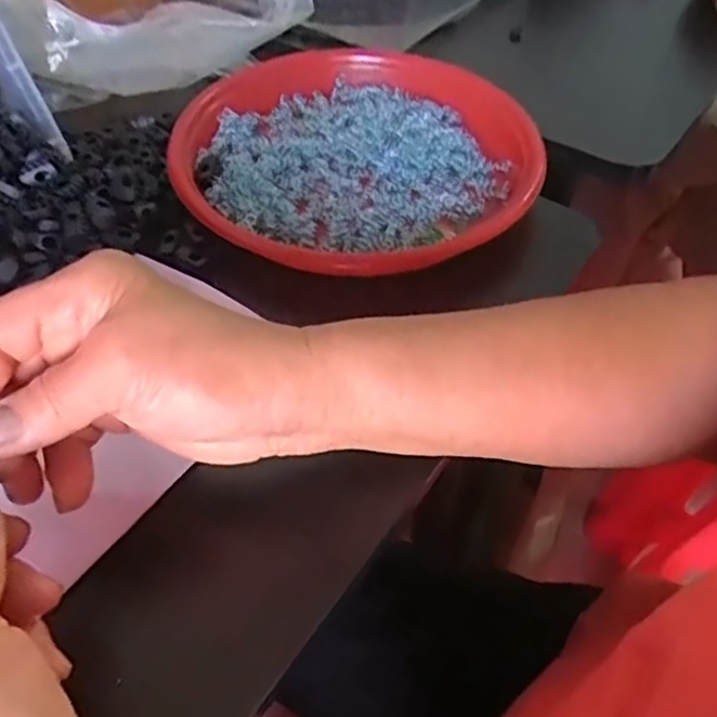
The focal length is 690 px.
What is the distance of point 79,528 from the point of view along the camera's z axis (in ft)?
0.99

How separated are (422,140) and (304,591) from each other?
1.037 feet

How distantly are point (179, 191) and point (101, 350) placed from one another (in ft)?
0.71

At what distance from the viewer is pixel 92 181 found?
41.5 centimetres

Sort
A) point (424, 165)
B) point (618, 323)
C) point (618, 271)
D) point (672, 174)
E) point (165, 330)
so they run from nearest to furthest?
point (165, 330)
point (618, 323)
point (424, 165)
point (672, 174)
point (618, 271)

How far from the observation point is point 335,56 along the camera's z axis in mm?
527

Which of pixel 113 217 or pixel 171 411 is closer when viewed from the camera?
pixel 171 411

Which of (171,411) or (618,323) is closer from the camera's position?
(171,411)

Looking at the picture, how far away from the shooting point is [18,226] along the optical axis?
382mm

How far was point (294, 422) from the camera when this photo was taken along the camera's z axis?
0.850ft

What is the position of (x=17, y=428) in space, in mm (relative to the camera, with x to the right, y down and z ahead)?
(-119, 24, 241)

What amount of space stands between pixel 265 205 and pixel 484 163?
6.15 inches

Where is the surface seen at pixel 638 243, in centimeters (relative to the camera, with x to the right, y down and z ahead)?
(35.9, -14.8, 88.5)

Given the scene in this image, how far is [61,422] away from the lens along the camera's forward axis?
0.791 ft

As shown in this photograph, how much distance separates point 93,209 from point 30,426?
19.9 centimetres

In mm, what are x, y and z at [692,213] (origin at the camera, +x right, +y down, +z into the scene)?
(400, -173, 827)

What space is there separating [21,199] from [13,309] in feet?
0.59

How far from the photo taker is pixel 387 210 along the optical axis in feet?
1.42

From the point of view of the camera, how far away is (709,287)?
323 mm

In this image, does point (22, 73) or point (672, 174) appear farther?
point (672, 174)

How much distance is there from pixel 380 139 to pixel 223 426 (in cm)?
29.3

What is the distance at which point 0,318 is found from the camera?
0.796 ft

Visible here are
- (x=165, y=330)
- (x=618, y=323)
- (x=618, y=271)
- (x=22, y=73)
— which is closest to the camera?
(x=165, y=330)
